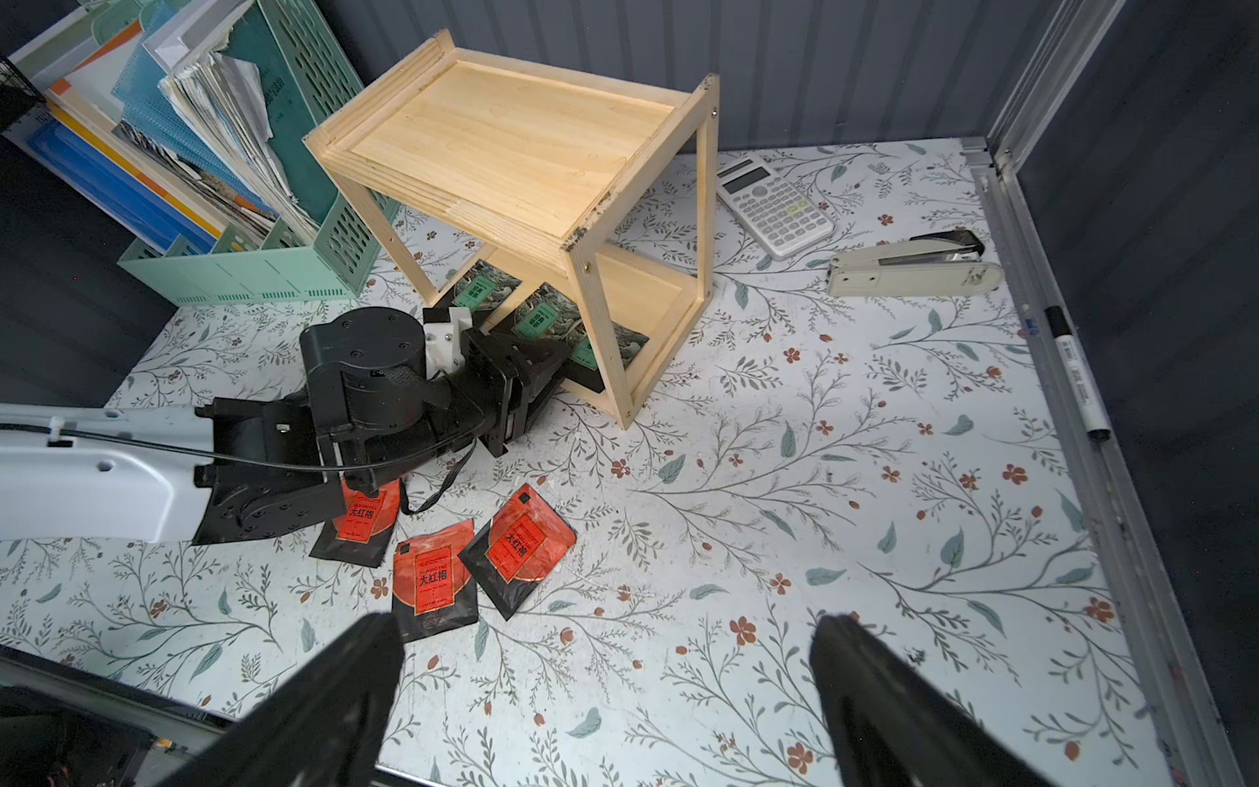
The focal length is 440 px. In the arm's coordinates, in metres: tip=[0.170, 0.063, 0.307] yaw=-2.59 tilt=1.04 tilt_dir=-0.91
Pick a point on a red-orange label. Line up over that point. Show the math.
Red-orange label: pixel (522, 539)
Spot straight below the gripper: (681, 671)
Gap right in the image ≈ -0.140 m
Gap up in the image ≈ 0.098 m
Image right, in the arm's axes = (cos(yaw), sin(yaw)) = (cos(-2.59), sin(-2.59)) = (-0.852, -0.524)
Image up, in the arm's axes = (-sin(yaw), cos(yaw)) = (0.524, -0.852)
Move = gap right × image right + gap up × image up = -0.140 × (-0.852, -0.524) + 0.098 × (0.524, -0.852) = (0.171, -0.010) m
Goal = tip + move = (0.170, 0.063) + (0.171, -0.010) = (0.341, 0.053) m
Length of the move = √(0.171² + (-0.010)²) = 0.171 m
Lined up already (within 0.02 m)? 0.171 ≥ 0.02, so no
